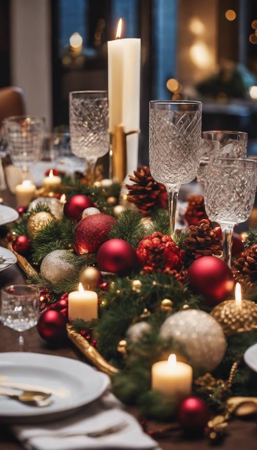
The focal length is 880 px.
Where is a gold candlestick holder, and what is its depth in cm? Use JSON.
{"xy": [118, 153], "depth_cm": 168.6}
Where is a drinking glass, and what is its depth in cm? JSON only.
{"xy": [175, 146], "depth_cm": 127.1}
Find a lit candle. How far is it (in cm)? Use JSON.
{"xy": [124, 90], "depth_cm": 165.0}
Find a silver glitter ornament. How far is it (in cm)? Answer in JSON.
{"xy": [197, 337], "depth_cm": 102.6}
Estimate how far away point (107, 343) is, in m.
1.088
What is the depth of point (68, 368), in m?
1.028
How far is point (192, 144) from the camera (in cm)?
127.5
